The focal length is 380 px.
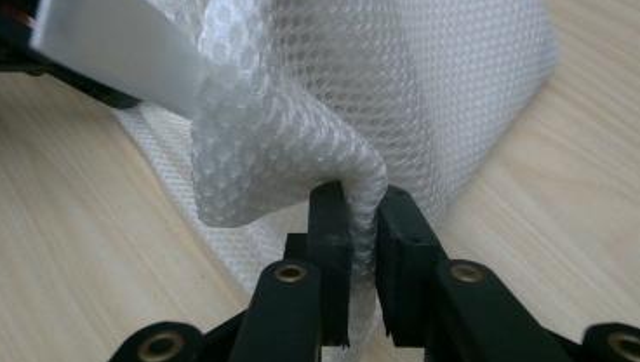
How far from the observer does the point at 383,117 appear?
0.121 metres

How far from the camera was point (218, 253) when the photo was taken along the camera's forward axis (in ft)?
0.595

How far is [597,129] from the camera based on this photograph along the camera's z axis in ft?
0.620

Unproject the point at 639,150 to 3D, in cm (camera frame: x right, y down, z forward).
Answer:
(15.7, -1.5, 18.3)

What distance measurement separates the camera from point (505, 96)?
17.9 cm

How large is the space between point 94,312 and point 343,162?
15.7cm

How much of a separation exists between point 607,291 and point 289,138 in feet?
0.540

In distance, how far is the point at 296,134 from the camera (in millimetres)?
87

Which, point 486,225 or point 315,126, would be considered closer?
point 315,126

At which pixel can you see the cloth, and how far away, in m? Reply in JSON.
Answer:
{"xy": [305, 113], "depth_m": 0.089}

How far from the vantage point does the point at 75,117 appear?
21.9cm

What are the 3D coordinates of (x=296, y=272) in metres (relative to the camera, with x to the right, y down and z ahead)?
(-0.004, 0.017, 0.071)

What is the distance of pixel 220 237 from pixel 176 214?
0.029 metres

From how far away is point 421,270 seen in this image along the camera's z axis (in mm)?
74

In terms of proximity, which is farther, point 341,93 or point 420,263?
point 341,93

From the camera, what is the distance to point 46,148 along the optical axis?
0.703 feet

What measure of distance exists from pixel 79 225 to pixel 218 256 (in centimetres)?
7.8
